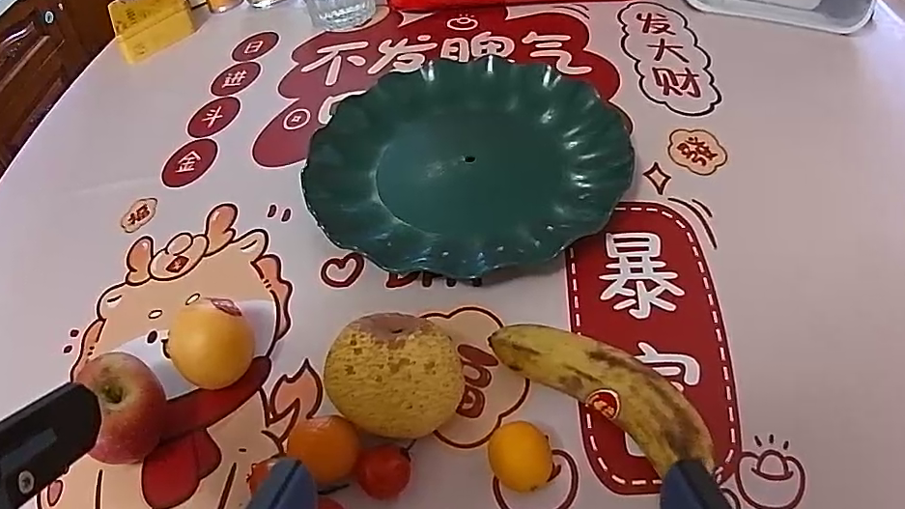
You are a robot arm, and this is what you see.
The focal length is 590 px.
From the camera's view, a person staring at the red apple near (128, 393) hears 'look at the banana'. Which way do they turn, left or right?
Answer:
Right.
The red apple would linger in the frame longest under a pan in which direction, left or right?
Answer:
Left.
